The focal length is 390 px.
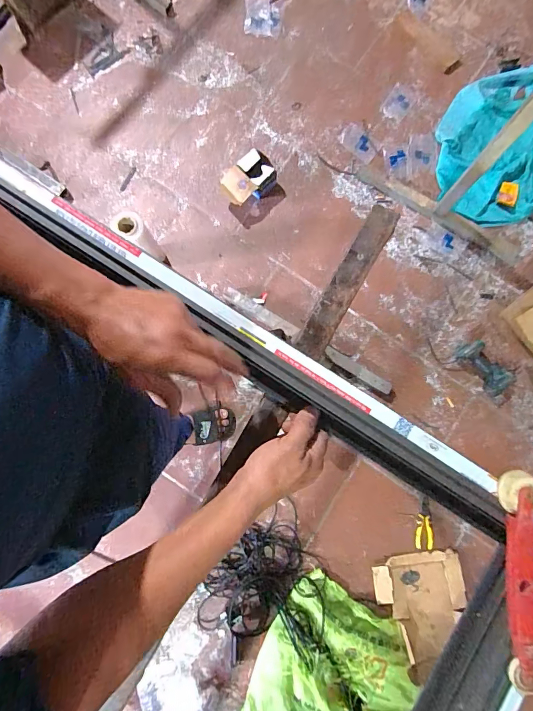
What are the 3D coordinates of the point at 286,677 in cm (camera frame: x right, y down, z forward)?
(5.7, 91.9, 112.8)

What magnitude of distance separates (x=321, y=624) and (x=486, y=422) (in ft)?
2.677

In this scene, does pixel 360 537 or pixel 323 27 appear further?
pixel 323 27

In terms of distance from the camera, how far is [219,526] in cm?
38.4

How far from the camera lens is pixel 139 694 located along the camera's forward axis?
3.942ft

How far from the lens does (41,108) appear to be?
4.686 feet

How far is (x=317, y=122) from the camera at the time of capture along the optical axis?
1443 millimetres

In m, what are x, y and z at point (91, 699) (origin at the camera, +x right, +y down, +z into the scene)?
(-0.137, 0.269, 0.314)

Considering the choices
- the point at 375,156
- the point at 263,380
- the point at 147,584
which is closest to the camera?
the point at 147,584

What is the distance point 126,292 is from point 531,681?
0.538 m

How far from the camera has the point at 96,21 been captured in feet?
4.779

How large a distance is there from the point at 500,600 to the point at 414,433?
20.7 cm

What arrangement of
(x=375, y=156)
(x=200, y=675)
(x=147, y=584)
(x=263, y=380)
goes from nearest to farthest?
(x=147, y=584), (x=263, y=380), (x=200, y=675), (x=375, y=156)

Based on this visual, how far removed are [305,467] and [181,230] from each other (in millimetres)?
1174

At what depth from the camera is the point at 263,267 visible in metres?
1.371

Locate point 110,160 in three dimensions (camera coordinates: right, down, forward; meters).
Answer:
(-0.558, -0.699, 1.397)

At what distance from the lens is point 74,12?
1.434m

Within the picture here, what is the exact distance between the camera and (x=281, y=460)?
1.341ft

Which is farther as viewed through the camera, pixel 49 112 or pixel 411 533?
pixel 49 112

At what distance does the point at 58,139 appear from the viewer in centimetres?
140.3

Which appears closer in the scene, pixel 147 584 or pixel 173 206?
pixel 147 584

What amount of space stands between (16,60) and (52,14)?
0.209 metres

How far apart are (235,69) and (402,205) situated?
2.691 feet
